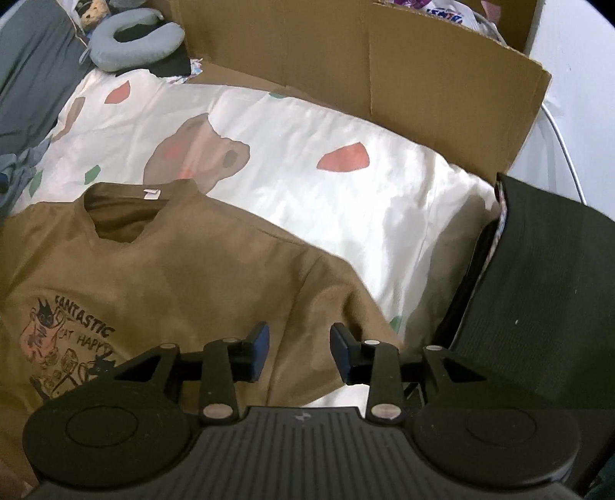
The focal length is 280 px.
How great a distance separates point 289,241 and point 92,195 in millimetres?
329

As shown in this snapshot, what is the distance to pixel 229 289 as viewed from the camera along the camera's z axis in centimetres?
28.1

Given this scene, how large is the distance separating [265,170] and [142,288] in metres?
0.221

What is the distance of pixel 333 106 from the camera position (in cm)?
48.0

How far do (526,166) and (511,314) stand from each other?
0.867ft

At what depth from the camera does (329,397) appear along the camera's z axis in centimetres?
23.2

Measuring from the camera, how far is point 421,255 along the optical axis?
0.296 m

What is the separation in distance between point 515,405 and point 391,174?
13.71 inches

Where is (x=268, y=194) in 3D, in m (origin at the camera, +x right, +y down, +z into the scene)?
(-0.046, -0.085, 0.355)

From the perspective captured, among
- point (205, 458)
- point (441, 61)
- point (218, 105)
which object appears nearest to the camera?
point (205, 458)

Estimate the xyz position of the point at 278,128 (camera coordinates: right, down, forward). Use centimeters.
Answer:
(-4.3, -21.2, 42.2)

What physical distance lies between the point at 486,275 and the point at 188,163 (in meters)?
0.410

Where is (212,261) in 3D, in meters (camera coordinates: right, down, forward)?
(-0.098, 0.000, 0.295)

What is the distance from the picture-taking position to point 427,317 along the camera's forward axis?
0.266 m

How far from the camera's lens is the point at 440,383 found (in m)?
0.066

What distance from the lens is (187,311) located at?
27.0cm

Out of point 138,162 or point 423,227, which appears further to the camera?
point 138,162

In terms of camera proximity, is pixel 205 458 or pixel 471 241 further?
pixel 471 241

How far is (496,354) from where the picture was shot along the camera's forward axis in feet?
0.524

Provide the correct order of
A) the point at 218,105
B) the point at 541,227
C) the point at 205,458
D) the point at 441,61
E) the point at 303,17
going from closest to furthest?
the point at 205,458, the point at 541,227, the point at 441,61, the point at 303,17, the point at 218,105

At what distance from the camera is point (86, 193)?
0.339 metres

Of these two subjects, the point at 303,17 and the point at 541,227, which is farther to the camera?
the point at 303,17

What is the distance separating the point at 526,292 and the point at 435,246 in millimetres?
142
